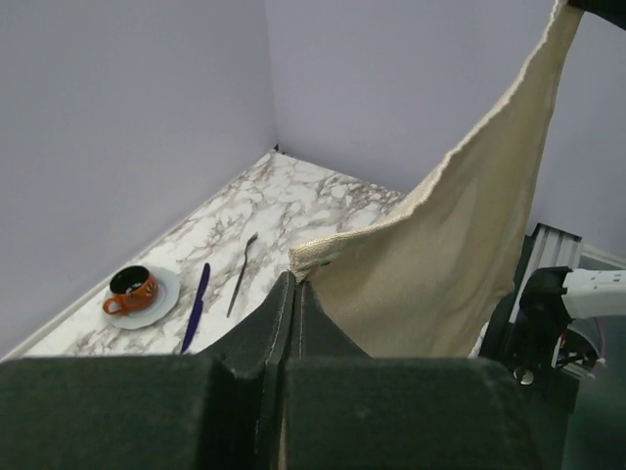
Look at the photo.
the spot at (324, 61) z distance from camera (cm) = 92.3
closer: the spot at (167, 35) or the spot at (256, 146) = spot at (167, 35)
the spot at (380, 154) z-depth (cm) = 99.8
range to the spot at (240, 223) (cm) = 91.8
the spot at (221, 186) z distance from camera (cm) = 102.6
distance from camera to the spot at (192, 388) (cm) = 3.5
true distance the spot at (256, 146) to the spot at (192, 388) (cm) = 110.8
